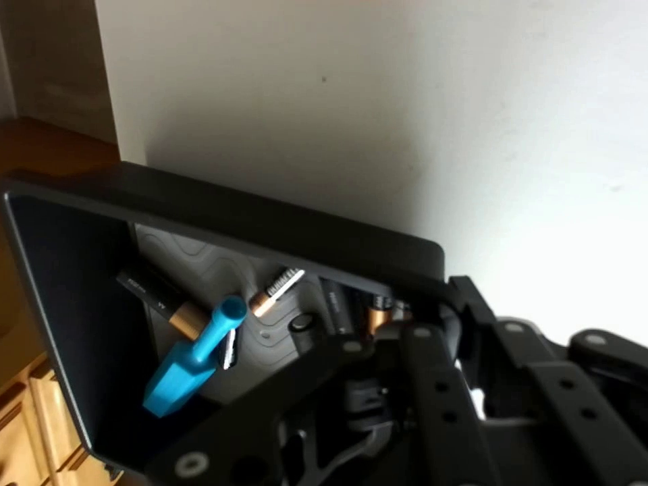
the depth at point [208, 452]? Report lengths in millimetres. Roughly is fine.
87 mm
Between point [535, 179] and point [487, 298], which is nearer the lens?
point [535, 179]
Let me know the depth of point [578, 428]. Report lengths in millimetres. Roughly is fine.
82 mm
What's the camera depth reading for point [341, 339]? Report lengths in millimetres. Roughly is fine.
120 mm
How do point [439, 460] and point [263, 119] compare, which is closer to the camera?
point [439, 460]
Distance between point [578, 428] and point [341, 339] please
Report lengths in millimetres. Roughly is fine.
55 mm
